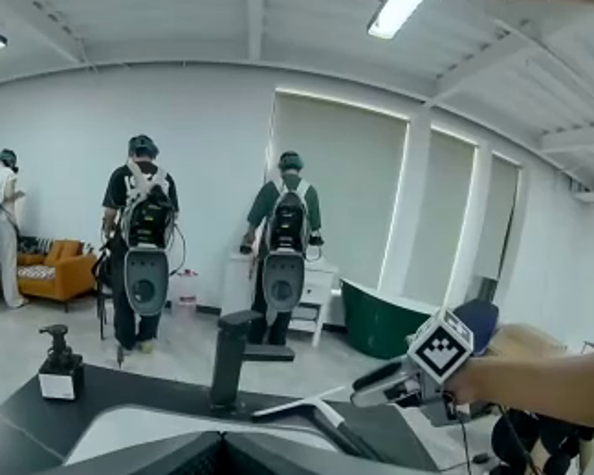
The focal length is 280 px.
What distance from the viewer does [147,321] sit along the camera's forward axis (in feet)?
6.12

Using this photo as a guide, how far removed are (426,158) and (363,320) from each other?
6.858 ft

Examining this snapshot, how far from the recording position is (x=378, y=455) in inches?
16.66

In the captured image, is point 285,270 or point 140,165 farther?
point 285,270

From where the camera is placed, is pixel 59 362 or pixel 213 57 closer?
pixel 59 362

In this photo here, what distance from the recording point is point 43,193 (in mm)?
2554

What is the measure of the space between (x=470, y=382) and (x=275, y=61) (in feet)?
10.36

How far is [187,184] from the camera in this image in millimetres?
2908

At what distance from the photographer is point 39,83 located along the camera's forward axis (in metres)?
2.46

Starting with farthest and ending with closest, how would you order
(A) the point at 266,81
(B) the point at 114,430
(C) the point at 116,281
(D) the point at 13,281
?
(A) the point at 266,81
(D) the point at 13,281
(C) the point at 116,281
(B) the point at 114,430

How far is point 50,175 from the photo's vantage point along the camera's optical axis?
8.417 ft

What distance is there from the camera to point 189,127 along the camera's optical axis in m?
2.88

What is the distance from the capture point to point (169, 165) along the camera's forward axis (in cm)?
285.8

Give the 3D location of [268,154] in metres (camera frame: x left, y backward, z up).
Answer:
(0.291, -3.082, 0.915)

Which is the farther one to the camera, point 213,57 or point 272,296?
point 213,57

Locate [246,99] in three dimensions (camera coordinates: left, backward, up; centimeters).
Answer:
(49.8, -298.5, 153.7)

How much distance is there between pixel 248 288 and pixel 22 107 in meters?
3.75

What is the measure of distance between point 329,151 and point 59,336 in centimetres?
321.9

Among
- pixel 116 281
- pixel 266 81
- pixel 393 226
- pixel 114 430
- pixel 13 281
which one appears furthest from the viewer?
pixel 393 226

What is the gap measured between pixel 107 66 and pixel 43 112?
1.00m

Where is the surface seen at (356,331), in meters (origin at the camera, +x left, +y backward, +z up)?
(-0.657, -2.865, -0.965)

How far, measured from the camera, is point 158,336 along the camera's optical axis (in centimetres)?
214.6

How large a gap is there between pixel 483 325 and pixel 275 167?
2.57m
